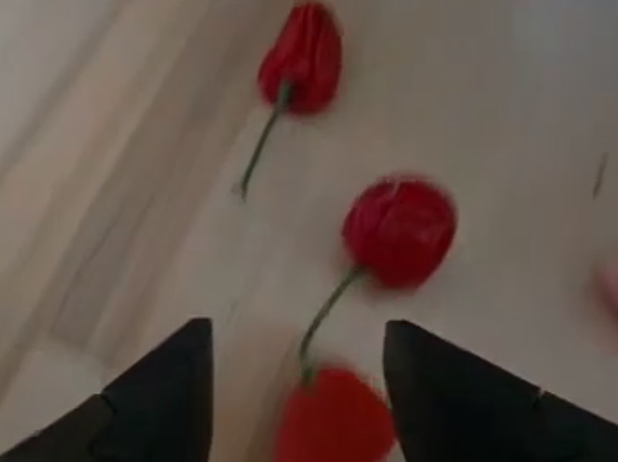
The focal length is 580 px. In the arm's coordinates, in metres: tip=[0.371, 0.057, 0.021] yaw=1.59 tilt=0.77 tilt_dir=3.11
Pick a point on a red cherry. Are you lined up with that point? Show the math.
Red cherry: at (332, 432)
Spot straight below the gripper: (286, 381)
Gap right in the picture ≈ 0.007 m
Gap up in the picture ≈ -0.014 m
Picture right, in the arm's axes = (cos(yaw), sin(yaw)) = (cos(1.59), sin(1.59)) = (-0.019, 1.000)
Picture up, in the arm's axes = (-sin(yaw), cos(yaw)) = (-1.000, -0.019)
Move = gap right × picture right + gap up × picture up = 0.007 × (-0.019, 1.000) + (-0.014) × (-1.000, -0.019) = (0.014, 0.007) m
Target = tip + move = (0.371, 0.057) + (0.014, 0.007) = (0.385, 0.064) m
Length of the move = √(0.014² + 0.007²) = 0.016 m
Lined up (within 0.02 m)? 0.016 < 0.02, so yes
